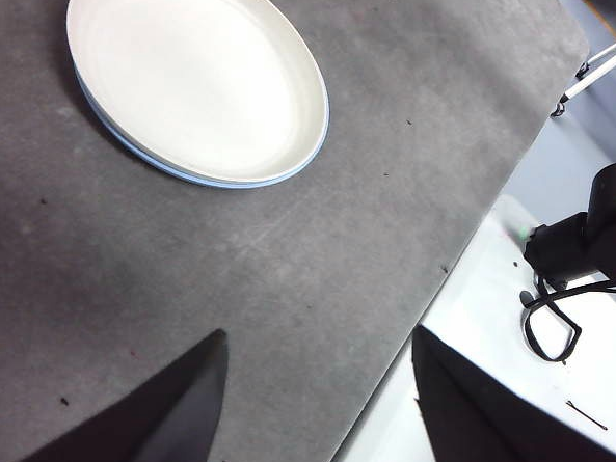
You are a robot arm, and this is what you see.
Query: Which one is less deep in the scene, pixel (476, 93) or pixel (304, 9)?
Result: Pixel (304, 9)
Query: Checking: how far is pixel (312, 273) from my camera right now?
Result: 0.374 meters
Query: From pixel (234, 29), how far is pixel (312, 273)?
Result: 0.232 meters
